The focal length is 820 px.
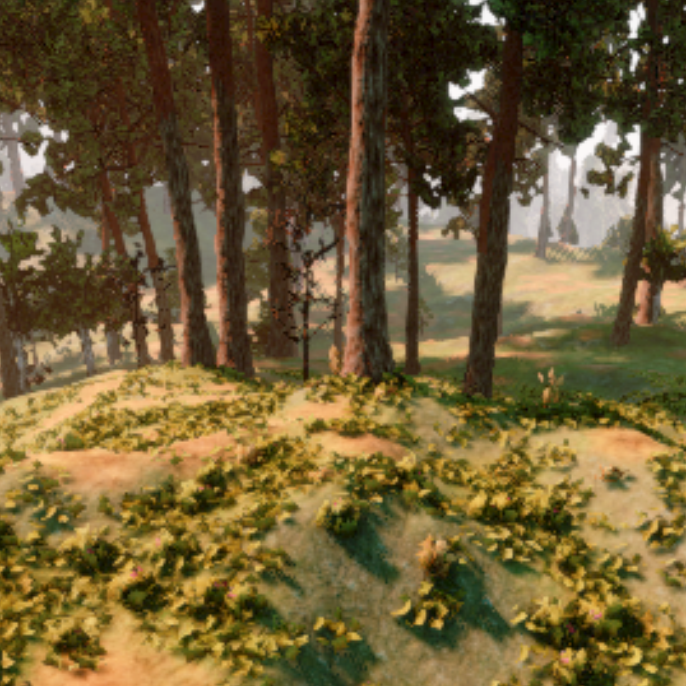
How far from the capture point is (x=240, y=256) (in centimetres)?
3430

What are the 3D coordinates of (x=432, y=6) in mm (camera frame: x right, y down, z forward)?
(4189, -14424, 40177)

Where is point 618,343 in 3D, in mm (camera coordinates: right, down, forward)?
(15339, 218, 45205)

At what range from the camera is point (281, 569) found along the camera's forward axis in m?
11.5

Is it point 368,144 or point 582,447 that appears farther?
point 368,144

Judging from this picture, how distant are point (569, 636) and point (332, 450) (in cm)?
515

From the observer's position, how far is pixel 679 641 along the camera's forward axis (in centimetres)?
1127

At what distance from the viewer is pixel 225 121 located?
3308 centimetres

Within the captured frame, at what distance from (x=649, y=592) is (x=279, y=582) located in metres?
5.83

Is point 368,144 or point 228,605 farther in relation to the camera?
point 368,144

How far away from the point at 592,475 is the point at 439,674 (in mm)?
5237

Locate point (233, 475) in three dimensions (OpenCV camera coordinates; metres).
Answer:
(-1.82, 2.29, 13.71)

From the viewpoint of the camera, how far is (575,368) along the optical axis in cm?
3998

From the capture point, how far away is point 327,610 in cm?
1119

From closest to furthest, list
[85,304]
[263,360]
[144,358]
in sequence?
[263,360]
[85,304]
[144,358]

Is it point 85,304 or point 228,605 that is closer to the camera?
point 228,605

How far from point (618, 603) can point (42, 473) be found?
9.24 m

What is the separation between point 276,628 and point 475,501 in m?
4.38

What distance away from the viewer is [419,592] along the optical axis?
457 inches

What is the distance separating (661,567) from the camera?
12396 millimetres

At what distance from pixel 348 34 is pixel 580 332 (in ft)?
66.6

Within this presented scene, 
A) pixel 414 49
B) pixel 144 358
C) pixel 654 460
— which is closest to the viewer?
pixel 654 460

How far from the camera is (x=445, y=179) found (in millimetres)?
38988
